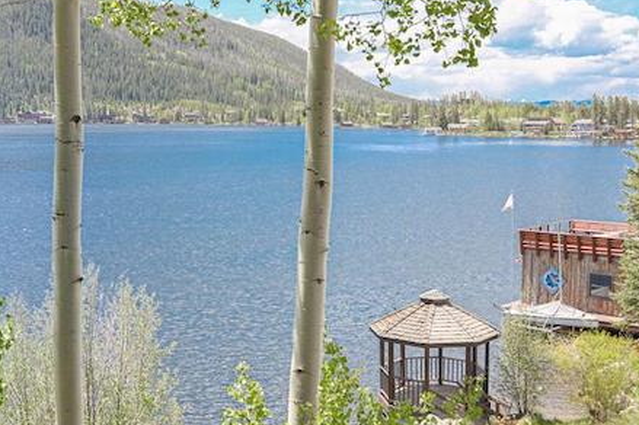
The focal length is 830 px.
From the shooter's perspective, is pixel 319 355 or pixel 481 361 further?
pixel 481 361

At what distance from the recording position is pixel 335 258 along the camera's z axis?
151 ft

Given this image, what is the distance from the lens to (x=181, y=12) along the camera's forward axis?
17.7 feet

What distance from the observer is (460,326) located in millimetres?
21616

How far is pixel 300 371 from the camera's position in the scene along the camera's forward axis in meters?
5.56

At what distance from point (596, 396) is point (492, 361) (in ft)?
25.1

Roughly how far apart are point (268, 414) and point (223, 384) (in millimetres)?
21081

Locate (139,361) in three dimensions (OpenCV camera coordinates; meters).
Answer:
(-3.62, 2.99, 16.48)

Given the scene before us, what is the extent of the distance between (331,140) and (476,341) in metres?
16.2

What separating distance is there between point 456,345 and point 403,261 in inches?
981

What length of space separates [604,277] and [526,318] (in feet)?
17.9

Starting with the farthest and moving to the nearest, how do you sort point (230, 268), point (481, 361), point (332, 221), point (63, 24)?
1. point (332, 221)
2. point (230, 268)
3. point (481, 361)
4. point (63, 24)

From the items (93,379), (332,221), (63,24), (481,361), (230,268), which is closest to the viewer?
(63,24)

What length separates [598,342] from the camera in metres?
23.6

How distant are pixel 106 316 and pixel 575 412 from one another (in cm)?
1418

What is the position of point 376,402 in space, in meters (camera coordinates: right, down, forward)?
(0.31, 1.04, 4.55)

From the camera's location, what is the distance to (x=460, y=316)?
22.1 metres

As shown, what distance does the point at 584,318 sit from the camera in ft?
99.2

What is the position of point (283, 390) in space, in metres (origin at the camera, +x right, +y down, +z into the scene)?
(-1.10, 5.31, 24.72)

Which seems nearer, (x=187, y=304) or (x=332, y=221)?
(x=187, y=304)

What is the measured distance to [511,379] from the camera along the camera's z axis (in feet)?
78.5

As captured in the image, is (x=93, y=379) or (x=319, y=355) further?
(x=93, y=379)

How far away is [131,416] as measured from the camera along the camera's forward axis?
16.3 meters
